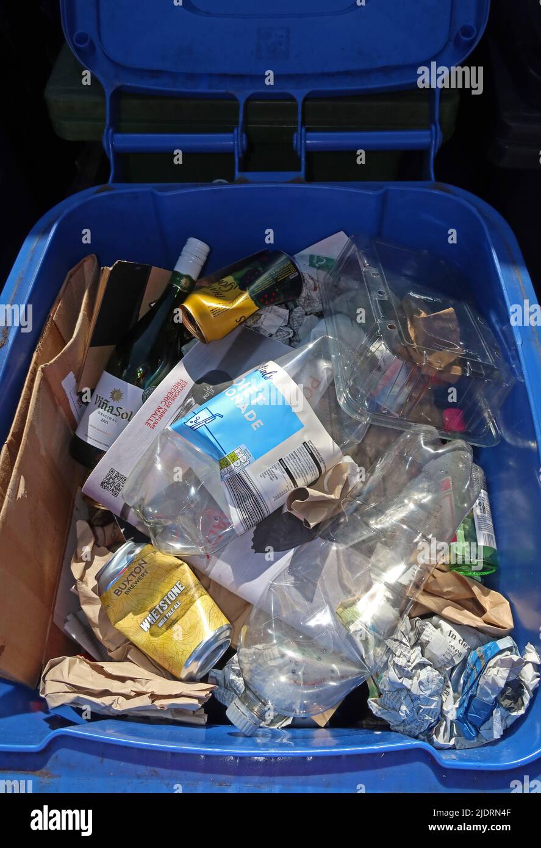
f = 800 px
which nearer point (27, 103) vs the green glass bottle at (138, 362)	green glass bottle at (138, 362)
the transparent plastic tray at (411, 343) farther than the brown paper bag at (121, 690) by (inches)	5.0
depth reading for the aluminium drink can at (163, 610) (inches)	26.6
